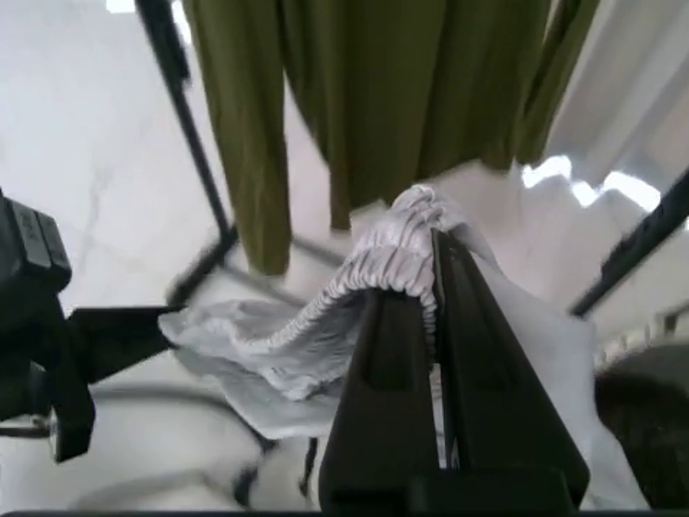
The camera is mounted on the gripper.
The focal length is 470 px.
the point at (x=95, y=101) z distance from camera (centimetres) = 140.9
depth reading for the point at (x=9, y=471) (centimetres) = 85.8
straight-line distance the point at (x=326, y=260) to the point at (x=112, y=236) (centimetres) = 52.2
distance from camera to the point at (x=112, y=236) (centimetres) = 117.3
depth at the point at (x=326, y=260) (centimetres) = 114.0
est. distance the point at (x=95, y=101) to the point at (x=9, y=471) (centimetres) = 100.9
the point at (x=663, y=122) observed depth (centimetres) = 107.9
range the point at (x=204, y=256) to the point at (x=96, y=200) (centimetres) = 35.4
